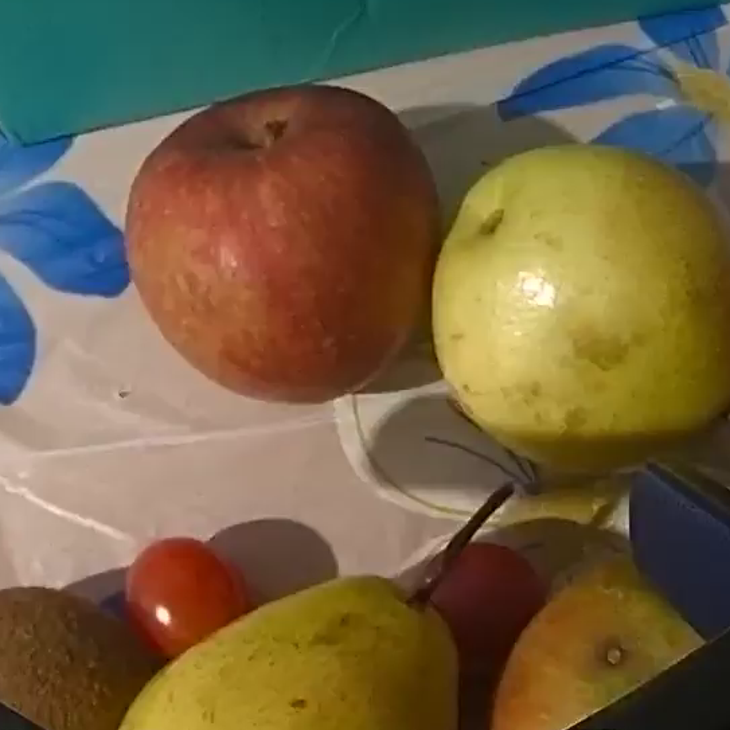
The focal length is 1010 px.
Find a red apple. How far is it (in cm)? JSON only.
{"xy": [282, 230], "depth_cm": 17.9}
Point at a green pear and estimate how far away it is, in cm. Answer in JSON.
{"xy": [327, 662], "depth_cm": 14.3}
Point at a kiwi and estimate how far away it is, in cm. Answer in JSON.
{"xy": [50, 655], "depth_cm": 16.7}
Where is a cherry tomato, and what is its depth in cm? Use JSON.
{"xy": [184, 594], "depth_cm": 18.3}
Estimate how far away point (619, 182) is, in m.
0.17
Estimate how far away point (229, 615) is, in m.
0.18
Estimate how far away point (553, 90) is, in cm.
25.7
